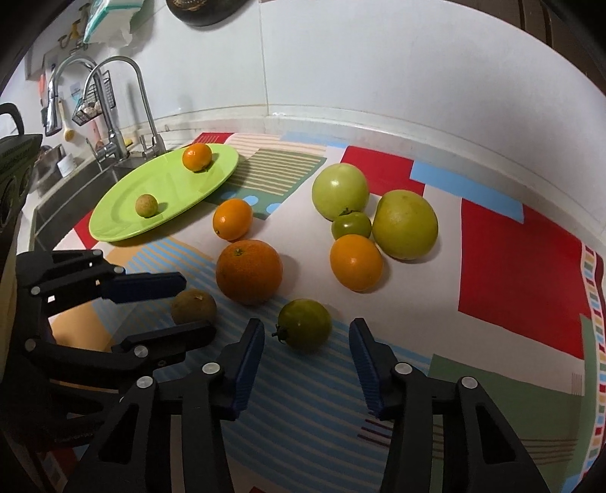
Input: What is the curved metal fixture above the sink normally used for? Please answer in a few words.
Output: Dispensing water
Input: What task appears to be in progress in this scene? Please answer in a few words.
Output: Picking up or sorting produce
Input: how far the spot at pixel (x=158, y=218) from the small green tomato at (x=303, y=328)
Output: 17.6 centimeters.
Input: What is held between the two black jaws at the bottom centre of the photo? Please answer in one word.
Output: Nothing
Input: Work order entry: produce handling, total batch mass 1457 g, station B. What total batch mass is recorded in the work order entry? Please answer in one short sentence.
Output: The recorded total batch mass is 1457 g.
